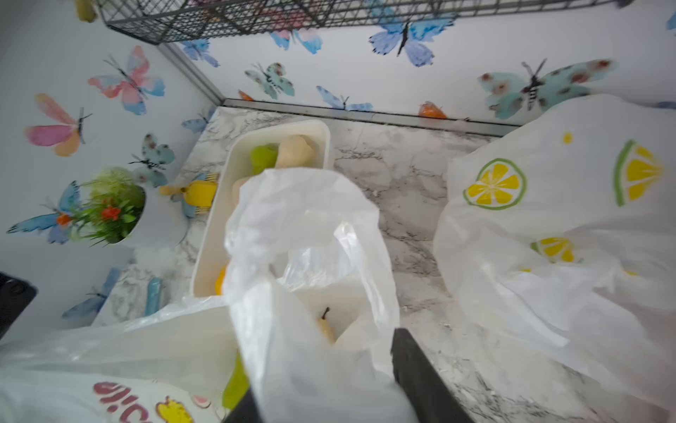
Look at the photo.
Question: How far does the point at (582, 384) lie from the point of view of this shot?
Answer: 272 mm.

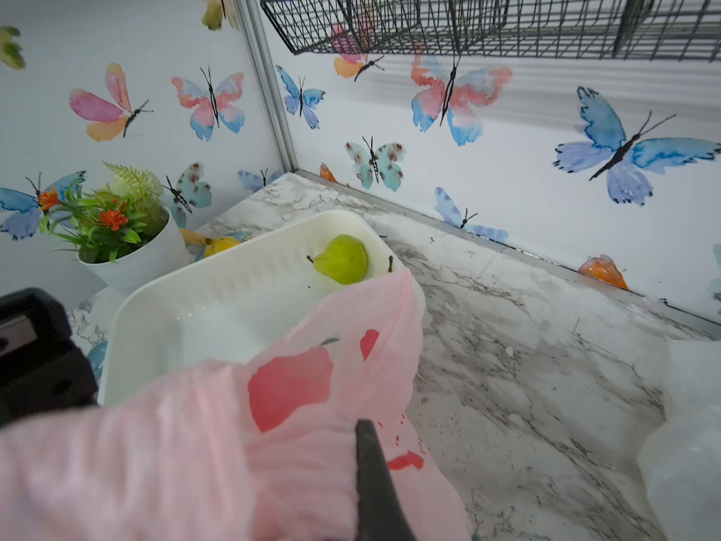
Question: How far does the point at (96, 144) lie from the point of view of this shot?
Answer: 486 mm.

